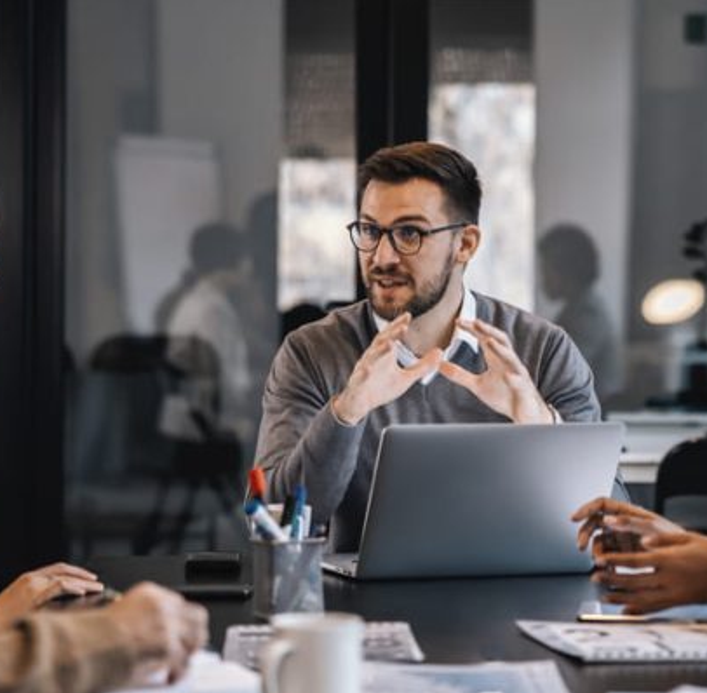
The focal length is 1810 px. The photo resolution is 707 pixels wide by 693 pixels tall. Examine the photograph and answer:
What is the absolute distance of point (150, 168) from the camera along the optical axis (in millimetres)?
5033

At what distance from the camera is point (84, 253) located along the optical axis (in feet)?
16.5

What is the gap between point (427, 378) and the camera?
335 cm

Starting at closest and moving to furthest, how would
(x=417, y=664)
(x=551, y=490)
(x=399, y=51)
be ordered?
(x=417, y=664) → (x=551, y=490) → (x=399, y=51)

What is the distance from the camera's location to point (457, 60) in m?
4.96

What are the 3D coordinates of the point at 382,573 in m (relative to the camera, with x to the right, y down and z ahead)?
(0.04, 0.34, 2.73)

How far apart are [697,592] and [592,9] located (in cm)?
294

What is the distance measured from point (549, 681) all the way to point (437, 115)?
3.16 metres

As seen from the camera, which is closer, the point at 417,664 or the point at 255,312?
the point at 417,664

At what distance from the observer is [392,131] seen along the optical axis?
4.89 m

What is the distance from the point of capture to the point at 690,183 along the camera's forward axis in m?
4.95

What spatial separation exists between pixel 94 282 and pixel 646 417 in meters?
1.57

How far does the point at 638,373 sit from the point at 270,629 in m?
2.84

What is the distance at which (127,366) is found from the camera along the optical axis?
16.5 feet

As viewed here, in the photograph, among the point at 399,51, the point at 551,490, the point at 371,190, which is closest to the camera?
the point at 551,490

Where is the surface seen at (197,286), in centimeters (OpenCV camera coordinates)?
(-43, -17, 505)

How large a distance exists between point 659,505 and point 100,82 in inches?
78.0

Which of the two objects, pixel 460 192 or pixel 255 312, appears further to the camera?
pixel 255 312

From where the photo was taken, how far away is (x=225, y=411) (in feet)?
16.6

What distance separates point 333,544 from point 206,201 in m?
2.02

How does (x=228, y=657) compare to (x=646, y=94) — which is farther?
(x=646, y=94)

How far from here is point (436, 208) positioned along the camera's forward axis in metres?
3.54

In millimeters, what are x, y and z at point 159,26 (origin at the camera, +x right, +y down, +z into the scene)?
(-539, -886, 5015)
